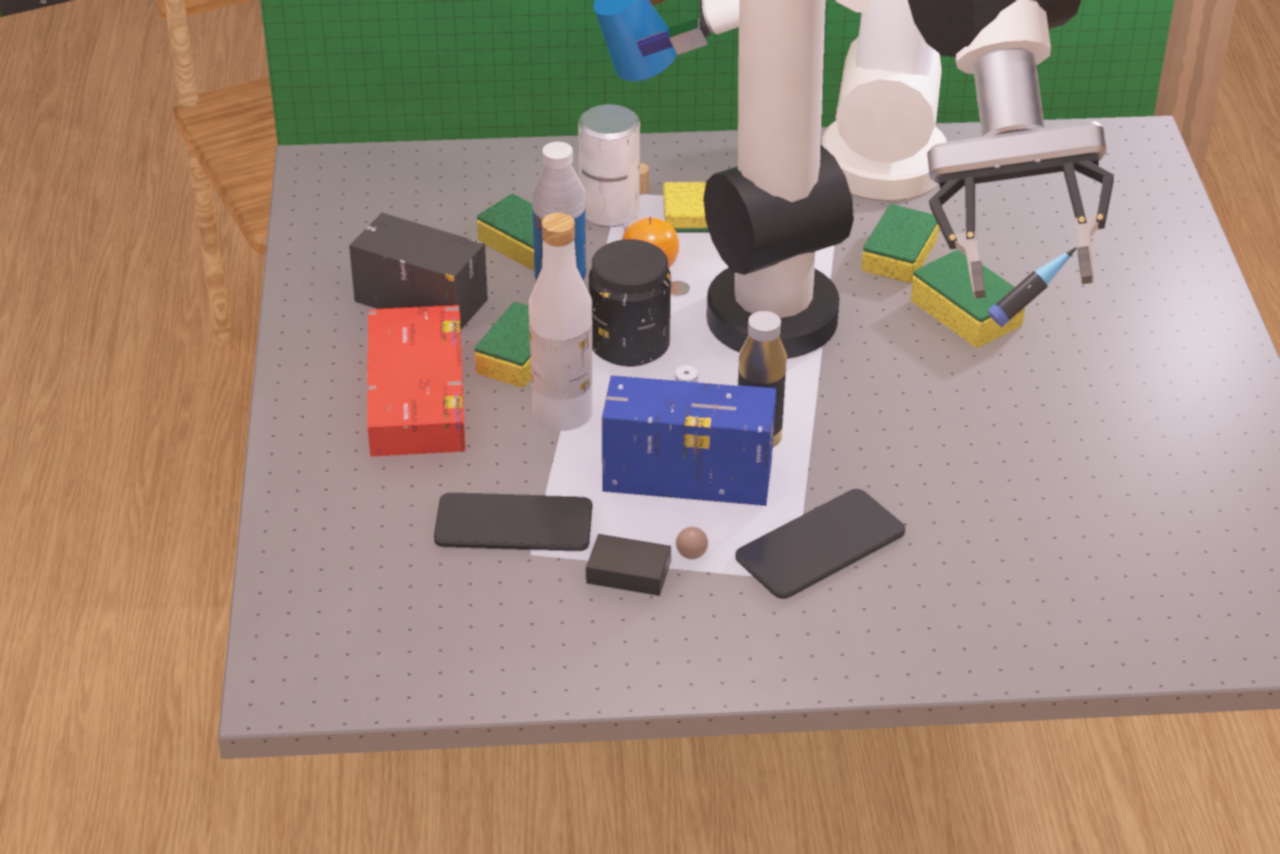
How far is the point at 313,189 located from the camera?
8.399ft

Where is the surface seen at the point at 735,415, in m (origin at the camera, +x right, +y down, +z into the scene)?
(0.089, -0.011, 2.120)

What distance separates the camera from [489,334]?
2306 millimetres

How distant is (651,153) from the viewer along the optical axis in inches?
103.04

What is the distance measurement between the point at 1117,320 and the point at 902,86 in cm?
34.4

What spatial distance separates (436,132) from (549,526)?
77.8 centimetres

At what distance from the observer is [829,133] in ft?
8.49

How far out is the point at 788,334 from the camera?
2.31 m

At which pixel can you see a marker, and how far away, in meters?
[1027,290], 1.900 meters

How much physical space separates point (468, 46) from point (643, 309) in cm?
55.8

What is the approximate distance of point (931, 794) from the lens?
117.82 inches

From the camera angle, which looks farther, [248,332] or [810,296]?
[248,332]

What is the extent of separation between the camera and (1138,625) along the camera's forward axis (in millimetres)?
2048

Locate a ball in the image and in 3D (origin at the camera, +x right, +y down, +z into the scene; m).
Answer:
[692, 542], at (0.048, 0.106, 2.089)

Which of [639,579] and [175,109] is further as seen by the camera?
[175,109]

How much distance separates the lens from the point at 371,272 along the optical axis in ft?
7.75

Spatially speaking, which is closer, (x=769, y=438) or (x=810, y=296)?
(x=769, y=438)

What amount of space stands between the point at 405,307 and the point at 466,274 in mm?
81

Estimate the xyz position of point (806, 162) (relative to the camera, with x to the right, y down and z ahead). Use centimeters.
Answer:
(16.2, -25.8, 221.8)
